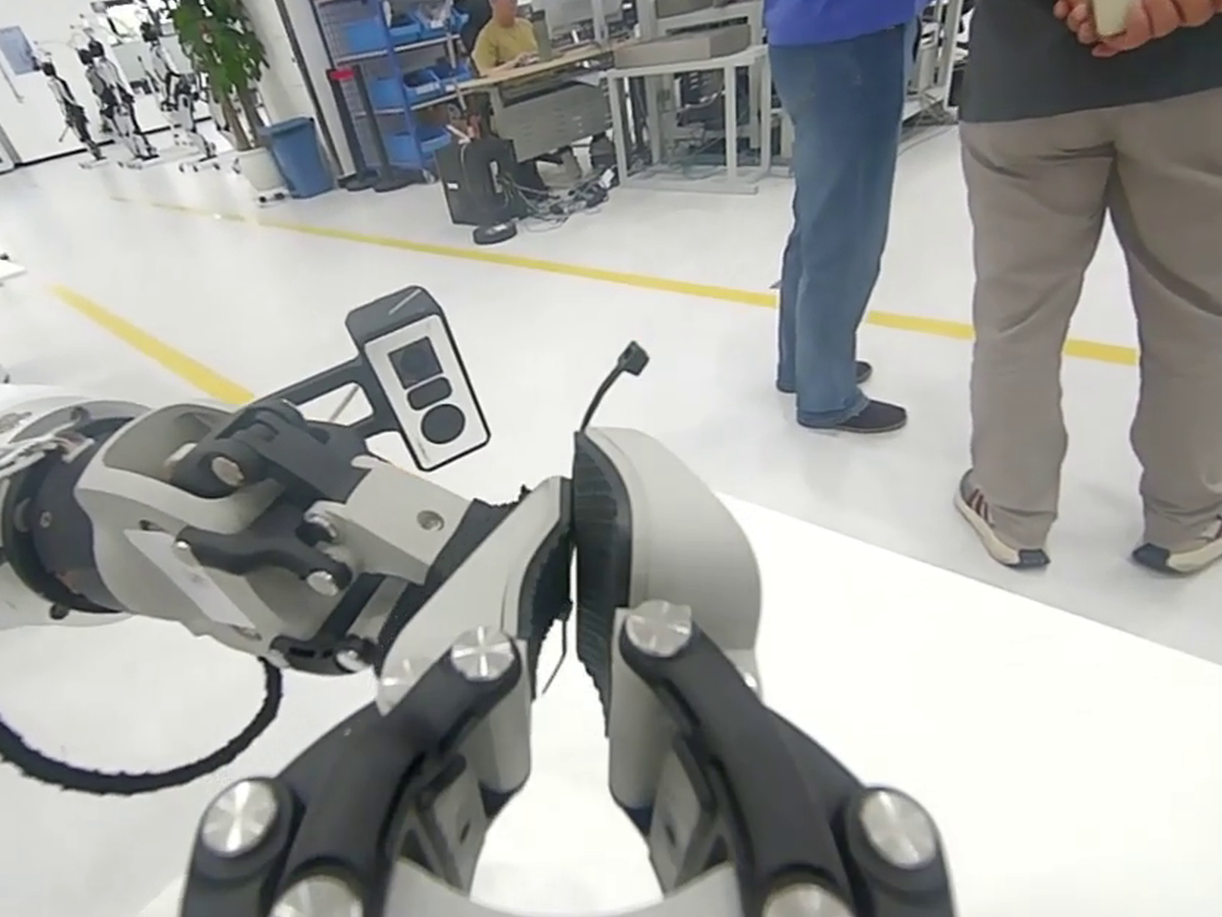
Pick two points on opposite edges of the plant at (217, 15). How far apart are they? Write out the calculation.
Real span ~ 52.9 cm
Edges: (177, 39), (242, 1)
Span in the image = sqrt((242 - 177)**2 + (39 - 1)**2) = 75 px
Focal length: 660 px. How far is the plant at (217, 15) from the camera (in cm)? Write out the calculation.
Distance = focal length * real span / span in the image = 660 * 52.9 / 75 = 465.5 cm
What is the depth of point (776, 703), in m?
0.41
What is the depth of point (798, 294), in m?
1.61
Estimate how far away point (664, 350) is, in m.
2.28
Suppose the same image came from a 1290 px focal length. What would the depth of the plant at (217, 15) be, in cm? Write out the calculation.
Distance = focal length * real span / span in the image = 1290 * 52.9 / 75 = 909.9 cm
